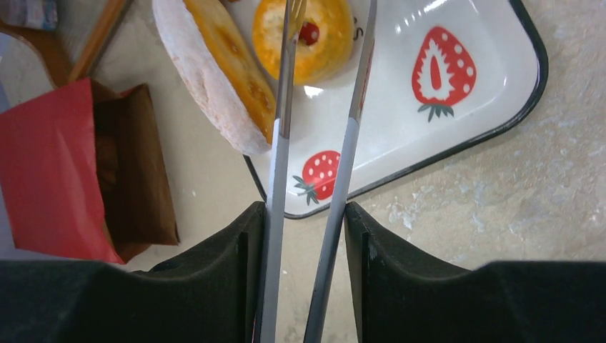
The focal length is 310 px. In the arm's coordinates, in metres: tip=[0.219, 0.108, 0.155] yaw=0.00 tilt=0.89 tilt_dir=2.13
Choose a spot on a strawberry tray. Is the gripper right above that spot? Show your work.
Strawberry tray: pixel (457, 81)
Where the gripper would land: (305, 208)
Gap right in the image: about 0.044 m
Gap up in the image: about 0.070 m
Image right, in the arm's axes = (cos(yaw), sin(yaw)) = (cos(0.00), sin(0.00)) = (1.000, 0.000)
Image up, in the arm's axes = (-sin(yaw), cos(yaw)) = (0.000, 1.000)
Move = gap right * image right + gap up * image up = 0.044 * (1.000, 0.000) + 0.070 * (0.000, 1.000) = (0.044, 0.070) m
Target = tip + move = (0.219, 0.108) + (0.044, 0.070) = (0.263, 0.178) m
Length of the move = sqrt(0.044^2 + 0.070^2) = 0.083 m
Lined up (within 0.02 m)? 0.083 >= 0.02, so no
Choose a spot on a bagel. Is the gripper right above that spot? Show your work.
Bagel: pixel (322, 53)
Where the gripper would land: (305, 208)
Gap right in the image: about -0.050 m (as if seen from straight overhead; perspective puts the point's pixel right of the landing spot)
Gap up in the image: about 0.094 m
Image right, in the arm's axes = (cos(yaw), sin(yaw)) = (cos(0.00), sin(0.00)) = (1.000, 0.000)
Image up, in the arm's axes = (-sin(yaw), cos(yaw)) = (0.000, 1.000)
Move = gap right * image right + gap up * image up = -0.050 * (1.000, 0.000) + 0.094 * (0.000, 1.000) = (-0.050, 0.094) m
Target = tip + move = (0.219, 0.108) + (-0.050, 0.094) = (0.169, 0.202) m
Length of the move = sqrt((-0.050)^2 + 0.094^2) = 0.106 m
Lined up (within 0.02 m)? 0.106 >= 0.02, so no
